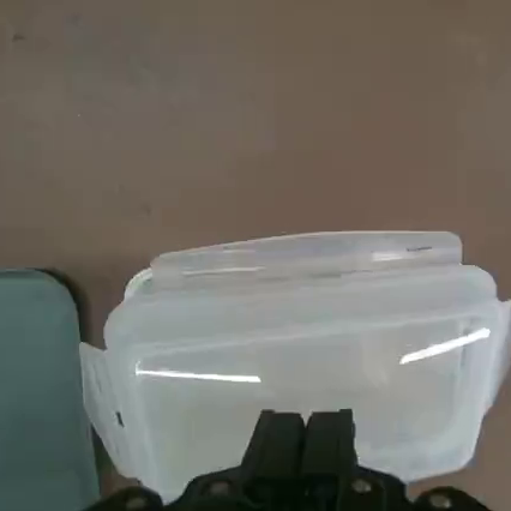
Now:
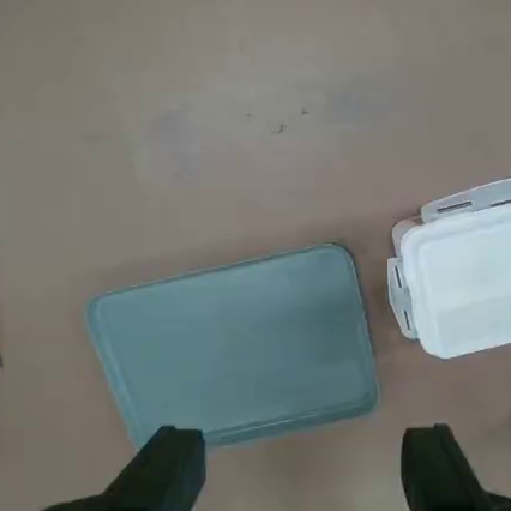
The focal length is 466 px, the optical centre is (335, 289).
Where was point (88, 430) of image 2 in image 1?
out of view
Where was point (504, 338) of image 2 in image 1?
hidden
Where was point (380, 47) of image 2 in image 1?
out of view
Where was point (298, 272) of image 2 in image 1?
out of view
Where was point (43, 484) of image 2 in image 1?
out of view
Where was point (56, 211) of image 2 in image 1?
out of view
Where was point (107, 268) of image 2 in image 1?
out of view
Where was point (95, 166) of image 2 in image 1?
out of view
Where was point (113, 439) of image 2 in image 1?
out of view
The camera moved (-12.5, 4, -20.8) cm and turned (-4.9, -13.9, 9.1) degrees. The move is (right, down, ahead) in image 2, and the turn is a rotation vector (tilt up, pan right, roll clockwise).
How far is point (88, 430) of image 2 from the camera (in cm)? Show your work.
Match in image 1: out of view, so can't triangulate
Depth by eye: about 64.8 cm
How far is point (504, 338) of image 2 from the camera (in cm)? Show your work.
Match in image 1: hidden, so can't triangulate
Depth by eye: about 52.8 cm
